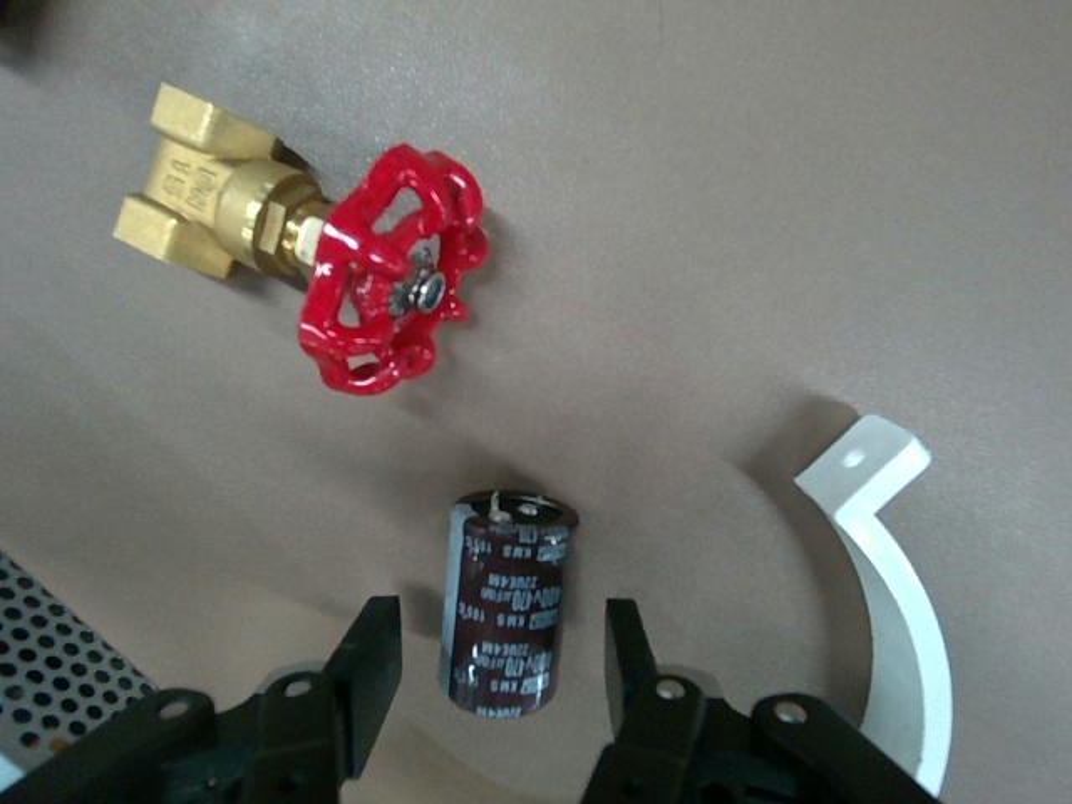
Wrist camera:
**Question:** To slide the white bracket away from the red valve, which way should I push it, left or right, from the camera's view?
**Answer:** right

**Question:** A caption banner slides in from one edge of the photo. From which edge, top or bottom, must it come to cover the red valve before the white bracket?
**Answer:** top

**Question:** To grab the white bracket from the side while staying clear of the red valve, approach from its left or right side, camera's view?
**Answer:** right

